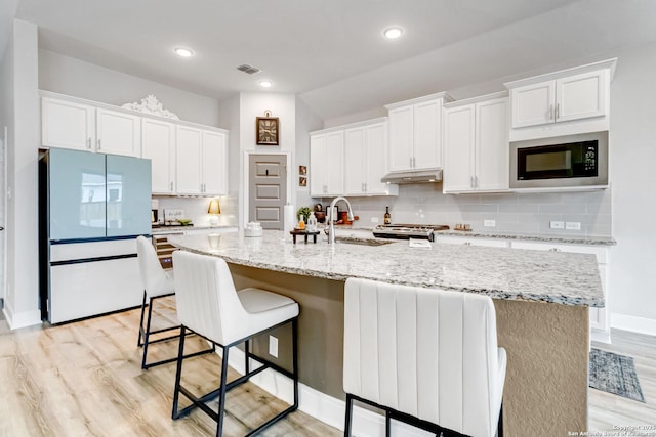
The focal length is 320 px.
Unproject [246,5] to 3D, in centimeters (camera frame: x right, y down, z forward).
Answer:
(-74, -194, 292)

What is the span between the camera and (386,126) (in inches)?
175

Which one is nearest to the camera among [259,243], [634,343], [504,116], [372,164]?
[259,243]

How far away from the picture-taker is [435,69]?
3.93 meters

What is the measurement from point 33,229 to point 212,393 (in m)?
2.82

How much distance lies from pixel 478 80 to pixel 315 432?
4.08m

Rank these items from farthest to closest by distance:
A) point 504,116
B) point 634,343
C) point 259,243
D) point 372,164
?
point 372,164
point 504,116
point 634,343
point 259,243

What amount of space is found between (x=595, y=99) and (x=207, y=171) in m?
4.78

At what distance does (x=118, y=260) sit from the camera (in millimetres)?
3570

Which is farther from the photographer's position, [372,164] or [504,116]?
[372,164]

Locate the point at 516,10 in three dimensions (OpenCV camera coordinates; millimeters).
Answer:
(1699, -1880, 2906)

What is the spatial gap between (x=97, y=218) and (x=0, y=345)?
132 cm

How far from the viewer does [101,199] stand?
3451 mm

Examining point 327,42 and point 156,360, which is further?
point 327,42

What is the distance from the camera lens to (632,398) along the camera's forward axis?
2.00 meters

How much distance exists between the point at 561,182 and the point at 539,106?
2.52ft

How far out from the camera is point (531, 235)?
133 inches

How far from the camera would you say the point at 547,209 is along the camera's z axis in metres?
3.48

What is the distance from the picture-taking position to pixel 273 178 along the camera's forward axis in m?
5.08

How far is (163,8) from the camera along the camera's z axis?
2.96m

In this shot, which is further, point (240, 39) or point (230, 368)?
point (240, 39)

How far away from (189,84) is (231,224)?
2.19 metres

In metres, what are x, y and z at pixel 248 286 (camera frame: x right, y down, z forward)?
(-0.55, 0.47, 2.24)
